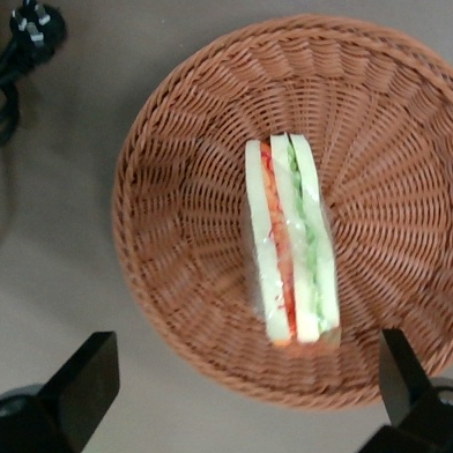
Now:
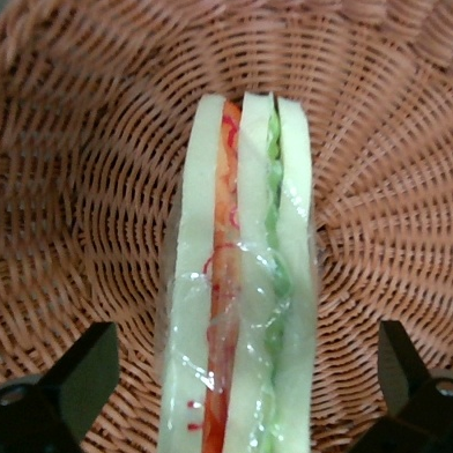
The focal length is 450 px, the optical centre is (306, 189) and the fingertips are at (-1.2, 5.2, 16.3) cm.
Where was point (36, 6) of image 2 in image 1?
[152, 116]
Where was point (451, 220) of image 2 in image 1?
[410, 185]
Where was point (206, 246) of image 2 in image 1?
[267, 225]
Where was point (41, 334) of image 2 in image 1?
[179, 300]
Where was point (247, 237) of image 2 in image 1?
[288, 216]
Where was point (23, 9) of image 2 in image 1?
[146, 119]
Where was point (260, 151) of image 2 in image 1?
[286, 168]
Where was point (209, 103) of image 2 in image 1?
[251, 146]
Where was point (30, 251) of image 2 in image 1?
[164, 252]
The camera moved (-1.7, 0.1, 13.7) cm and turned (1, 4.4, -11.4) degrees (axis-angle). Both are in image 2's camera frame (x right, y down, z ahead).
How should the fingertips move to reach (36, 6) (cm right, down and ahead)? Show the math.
In image 1: (152, 116)
Lens distortion: small
With the camera's turn undone = (152, 116) rotated by (-1, -4.4, 11.4) degrees = (130, 89)
Shift in x = 130 - 36 = 94 px
Pixels from centre = 130 - 306 = -176 px
Depth = (focal length × move right - pixels from centre × move ahead) / shift = (450 × (-1.7) - (-176) × 13.7) / 94 = (-765 - (-2411.2)) / 94 = 1646.2 / 94 = 17.5 cm
Right of the camera = (x - centre x) × depth / focal length = (36 - 306) × 17.5 / 450 = -10.5 cm
Down from the camera = (y - centre y) × depth / focal length = (6 - 189) × 17.5 / 450 = -7.1 cm
Offset = (right, down, depth) - fingertips = (-10.5, -7.1, 17.5) - (-1.2, 5.2, 16.3) = (-9.3, -12.3, 1.2) cm
Between the fingers? no
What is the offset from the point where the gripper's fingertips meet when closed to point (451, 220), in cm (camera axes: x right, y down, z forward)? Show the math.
In image 1: (410, 185)
Lens distortion: small
With the camera's turn undone = (410, 185) rotated by (-1, -4.4, 11.4) degrees = (372, 210)
Shift in x = 372 - 451 = -79 px
Pixels from centre = 372 - 306 = 66 px
Depth = (focal length × move right - pixels from centre × move ahead) / shift = (450 × (-1.7) - 66 × 13.7) / (-79) = (-765 - 904.2) / (-79) = -1669.2 / (-79) = 21.1 cm
Right of the camera = (x - centre x) × depth / focal length = (451 - 306) × 21.1 / 450 = 6.8 cm
Down from the camera = (y - centre y) × depth / focal length = (220 - 189) × 21.1 / 450 = 1.5 cm
Offset = (right, down, depth) - fingertips = (6.8, 1.5, 21.1) - (-1.2, 5.2, 16.3) = (8.0, -3.7, 4.8) cm
Between the fingers? no
